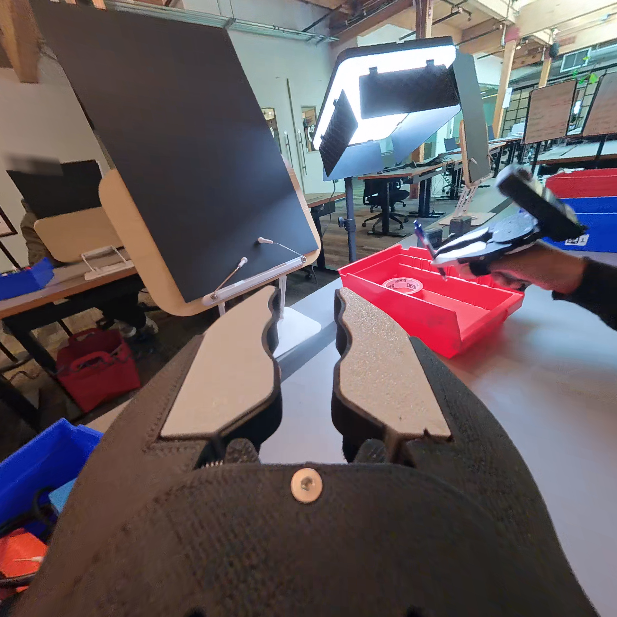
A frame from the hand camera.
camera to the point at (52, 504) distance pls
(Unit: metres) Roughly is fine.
Close to 0.3 m.
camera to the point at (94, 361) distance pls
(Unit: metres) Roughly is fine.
Close to 1.4 m.
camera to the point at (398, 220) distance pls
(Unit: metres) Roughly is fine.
Close to 3.7 m.
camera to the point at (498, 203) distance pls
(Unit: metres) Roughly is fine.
Close to 1.3 m.
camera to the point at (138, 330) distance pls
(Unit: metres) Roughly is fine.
Close to 2.0 m.
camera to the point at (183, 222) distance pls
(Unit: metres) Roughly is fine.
Close to 0.4 m.
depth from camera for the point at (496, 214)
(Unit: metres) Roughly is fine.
It's roughly 1.1 m from the lens.
